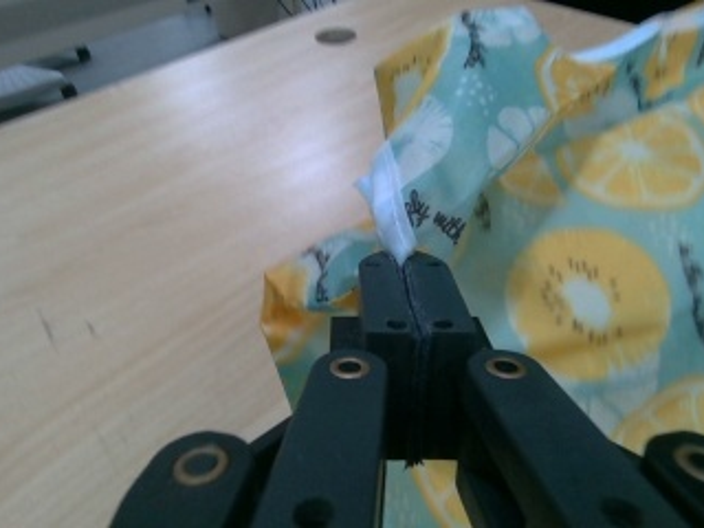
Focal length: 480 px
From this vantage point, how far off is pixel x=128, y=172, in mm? It's about 392mm away.
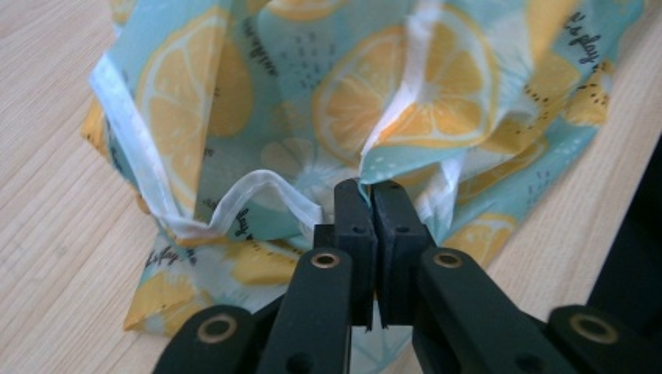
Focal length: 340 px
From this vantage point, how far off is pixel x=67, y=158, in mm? It's about 181mm away.
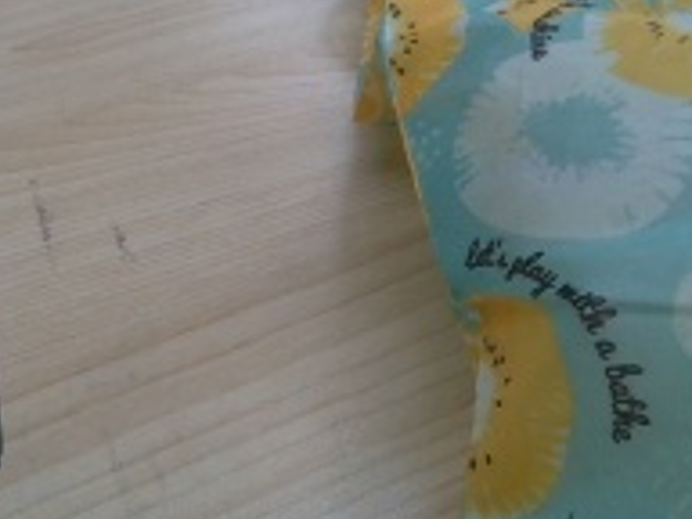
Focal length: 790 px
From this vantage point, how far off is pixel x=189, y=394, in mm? It's about 195mm away.
